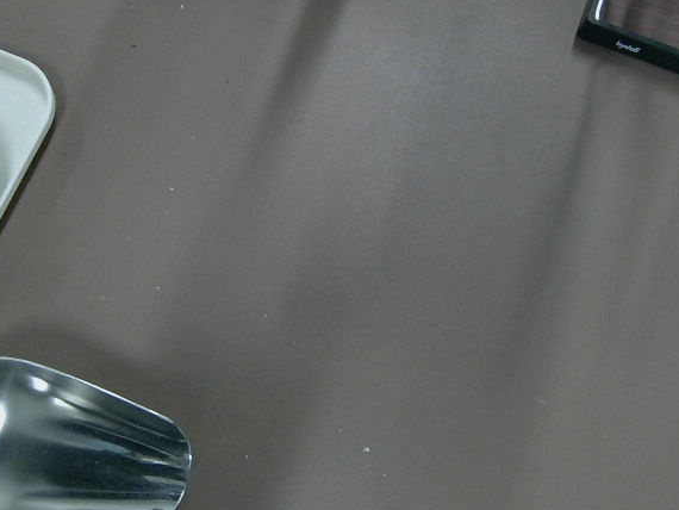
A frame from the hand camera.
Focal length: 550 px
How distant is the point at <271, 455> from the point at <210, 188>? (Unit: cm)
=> 17.0
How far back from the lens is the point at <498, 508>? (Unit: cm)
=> 32.1
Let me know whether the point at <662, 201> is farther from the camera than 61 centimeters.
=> No
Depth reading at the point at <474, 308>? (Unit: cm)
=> 34.3
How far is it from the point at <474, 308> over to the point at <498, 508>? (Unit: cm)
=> 11.8
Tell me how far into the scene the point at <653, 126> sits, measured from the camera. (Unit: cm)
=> 36.9
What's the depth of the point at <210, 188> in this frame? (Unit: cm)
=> 35.4
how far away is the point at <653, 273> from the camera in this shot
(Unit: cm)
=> 35.0
